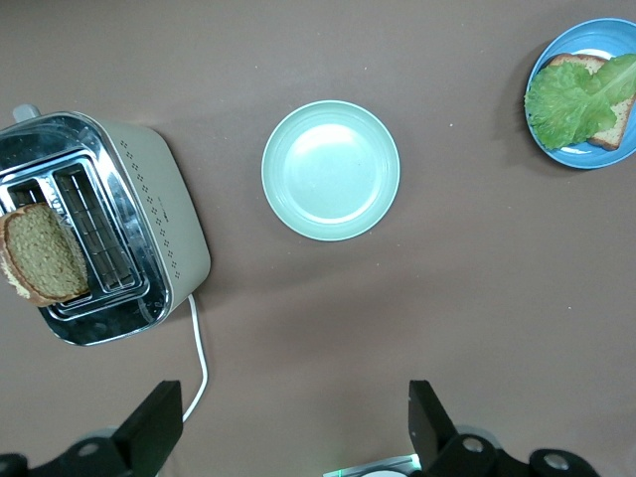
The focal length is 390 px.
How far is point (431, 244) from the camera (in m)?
0.60
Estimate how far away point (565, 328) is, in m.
0.63
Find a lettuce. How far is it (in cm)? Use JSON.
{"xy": [570, 98], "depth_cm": 51.4}
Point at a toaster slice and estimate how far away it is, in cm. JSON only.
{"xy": [39, 254], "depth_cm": 39.5}
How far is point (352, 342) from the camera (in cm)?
63.2
